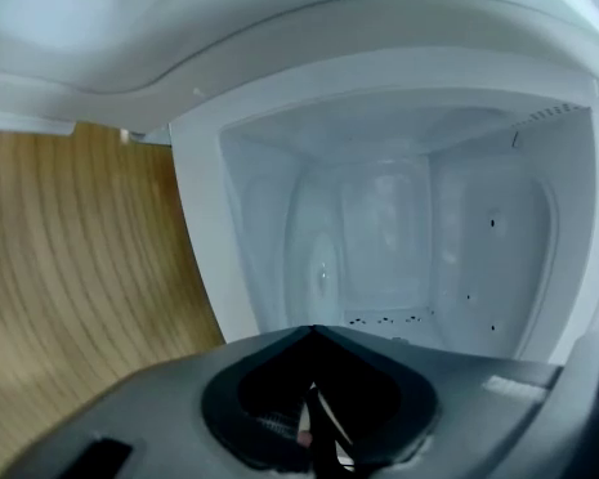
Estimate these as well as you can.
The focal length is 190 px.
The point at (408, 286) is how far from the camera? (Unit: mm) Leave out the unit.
303

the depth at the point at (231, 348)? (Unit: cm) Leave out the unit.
8.2

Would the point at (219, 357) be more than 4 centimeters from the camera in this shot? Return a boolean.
true

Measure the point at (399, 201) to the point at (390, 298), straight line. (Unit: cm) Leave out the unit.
17.0

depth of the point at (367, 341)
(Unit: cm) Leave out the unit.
7.7

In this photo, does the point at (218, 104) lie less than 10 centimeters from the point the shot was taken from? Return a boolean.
true

